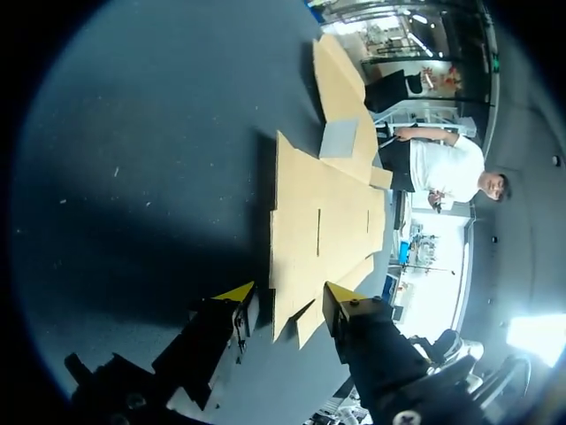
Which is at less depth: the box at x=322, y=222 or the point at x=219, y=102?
point at x=219, y=102
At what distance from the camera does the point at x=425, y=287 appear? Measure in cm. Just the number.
337.0
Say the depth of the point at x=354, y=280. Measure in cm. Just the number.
28.1
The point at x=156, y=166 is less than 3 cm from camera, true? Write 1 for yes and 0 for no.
0
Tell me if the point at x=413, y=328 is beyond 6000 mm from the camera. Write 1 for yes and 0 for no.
0
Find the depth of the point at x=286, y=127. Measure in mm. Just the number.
130
